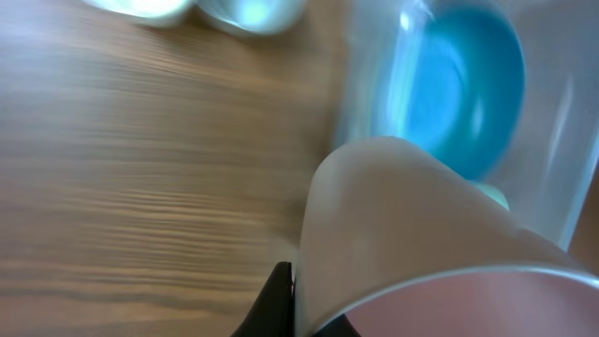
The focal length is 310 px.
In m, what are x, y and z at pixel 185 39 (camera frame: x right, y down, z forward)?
(-0.110, -0.124, 0.289)

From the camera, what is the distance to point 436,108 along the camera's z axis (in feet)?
1.253

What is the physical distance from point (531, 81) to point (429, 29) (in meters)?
0.158

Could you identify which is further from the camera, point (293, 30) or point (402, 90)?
point (402, 90)

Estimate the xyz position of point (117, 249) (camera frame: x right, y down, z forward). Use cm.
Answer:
(-18.8, 8.2, 30.9)

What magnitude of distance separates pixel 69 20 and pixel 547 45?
512mm

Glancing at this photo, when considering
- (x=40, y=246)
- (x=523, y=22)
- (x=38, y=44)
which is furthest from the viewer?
(x=523, y=22)

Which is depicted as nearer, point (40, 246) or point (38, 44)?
point (38, 44)

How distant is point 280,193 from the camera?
1.160 feet

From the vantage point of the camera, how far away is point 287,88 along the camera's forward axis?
330 millimetres

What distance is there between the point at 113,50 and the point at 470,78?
0.388 metres

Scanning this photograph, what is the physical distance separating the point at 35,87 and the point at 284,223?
0.888 feet

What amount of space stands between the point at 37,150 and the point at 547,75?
0.557 meters

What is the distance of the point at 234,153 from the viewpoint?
327 millimetres

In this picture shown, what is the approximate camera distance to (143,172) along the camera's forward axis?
0.990 feet

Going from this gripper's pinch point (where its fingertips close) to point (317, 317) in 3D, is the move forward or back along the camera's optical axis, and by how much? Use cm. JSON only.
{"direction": "back", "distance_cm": 3.4}

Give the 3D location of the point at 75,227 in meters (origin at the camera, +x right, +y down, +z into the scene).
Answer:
(-0.219, 0.056, 0.293)

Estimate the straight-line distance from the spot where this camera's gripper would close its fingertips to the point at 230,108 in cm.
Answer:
25.1

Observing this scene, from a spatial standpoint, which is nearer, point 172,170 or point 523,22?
point 172,170

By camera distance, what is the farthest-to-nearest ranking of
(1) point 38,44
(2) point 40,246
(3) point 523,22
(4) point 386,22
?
(3) point 523,22 → (4) point 386,22 → (2) point 40,246 → (1) point 38,44

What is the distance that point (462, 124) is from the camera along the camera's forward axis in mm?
391

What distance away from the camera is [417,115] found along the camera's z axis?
1.249 ft

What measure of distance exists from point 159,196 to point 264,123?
0.132 metres

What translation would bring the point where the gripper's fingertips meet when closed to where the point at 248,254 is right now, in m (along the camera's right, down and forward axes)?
(-0.060, 0.066, 0.262)

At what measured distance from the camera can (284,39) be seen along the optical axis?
0.318 meters

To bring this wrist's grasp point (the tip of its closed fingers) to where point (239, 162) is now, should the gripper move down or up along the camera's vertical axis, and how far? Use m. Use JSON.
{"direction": "up", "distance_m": 0.042}

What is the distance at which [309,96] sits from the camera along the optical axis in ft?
1.116
